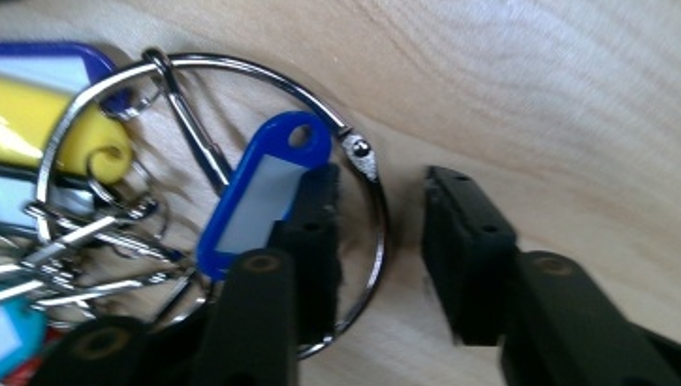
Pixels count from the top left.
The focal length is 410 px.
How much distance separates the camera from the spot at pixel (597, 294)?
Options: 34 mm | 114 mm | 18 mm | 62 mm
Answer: 62 mm
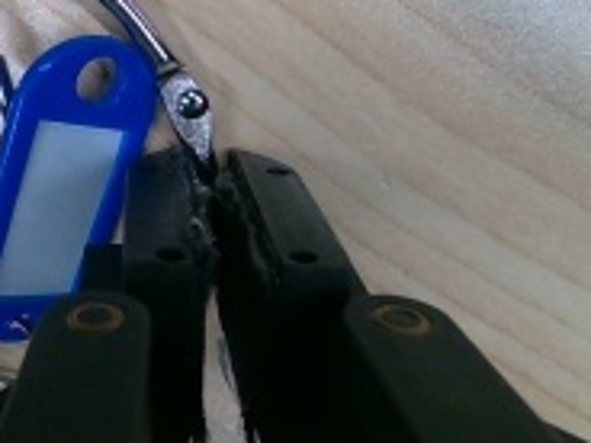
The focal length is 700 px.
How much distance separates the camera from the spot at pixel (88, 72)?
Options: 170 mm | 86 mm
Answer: 86 mm
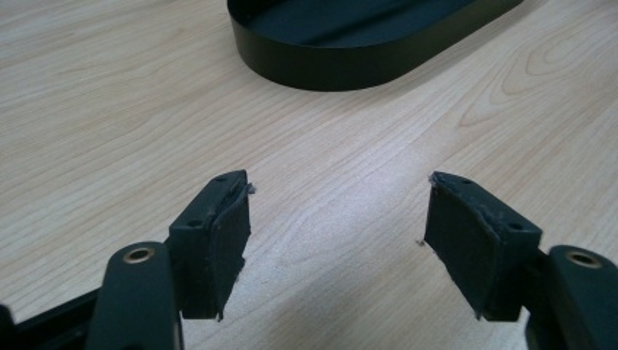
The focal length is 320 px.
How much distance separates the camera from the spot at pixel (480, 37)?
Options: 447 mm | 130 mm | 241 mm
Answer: 241 mm
